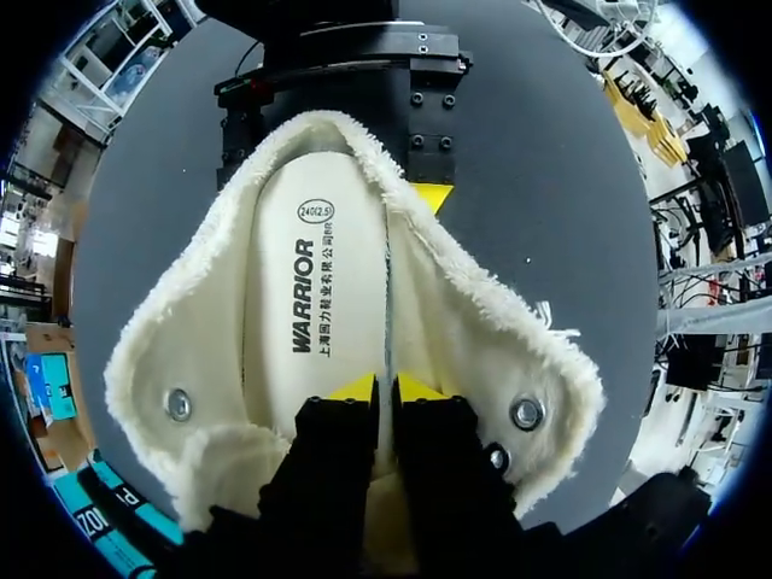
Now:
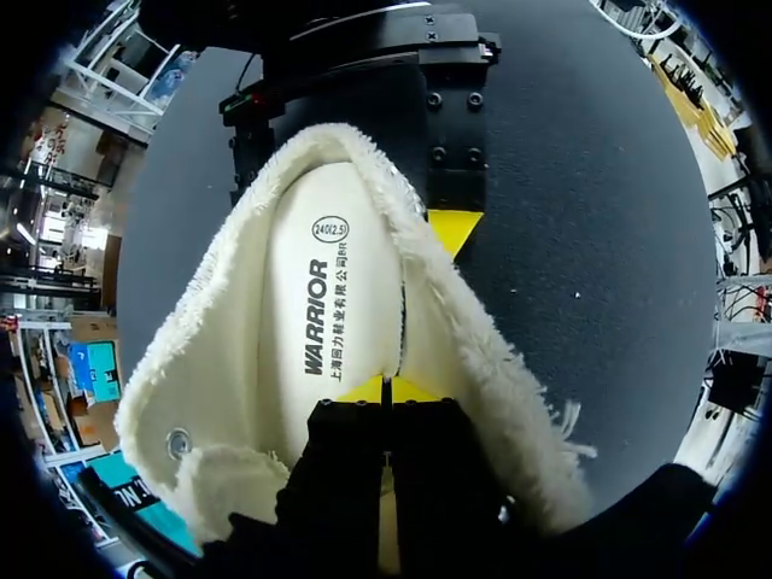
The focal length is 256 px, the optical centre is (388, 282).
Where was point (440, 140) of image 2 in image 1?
[419, 130]
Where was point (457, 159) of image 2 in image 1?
[433, 145]
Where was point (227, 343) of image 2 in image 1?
[223, 294]
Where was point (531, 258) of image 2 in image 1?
[490, 232]
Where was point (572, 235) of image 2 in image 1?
[525, 215]
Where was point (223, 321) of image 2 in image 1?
[225, 276]
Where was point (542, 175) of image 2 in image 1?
[499, 167]
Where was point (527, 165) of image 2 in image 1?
[487, 158]
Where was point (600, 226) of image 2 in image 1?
[549, 209]
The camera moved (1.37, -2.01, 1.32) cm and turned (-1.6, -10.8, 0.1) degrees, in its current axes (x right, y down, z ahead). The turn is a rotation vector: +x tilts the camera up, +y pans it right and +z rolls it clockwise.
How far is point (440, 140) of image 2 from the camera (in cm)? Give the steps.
Same point in image 1: (419, 130)
Lens distortion: too large to triangulate
Depth by eye ≈ 7.6 cm
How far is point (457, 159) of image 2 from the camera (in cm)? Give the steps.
Same point in image 1: (433, 145)
Lens distortion: too large to triangulate
Depth by eye ≈ 7.6 cm
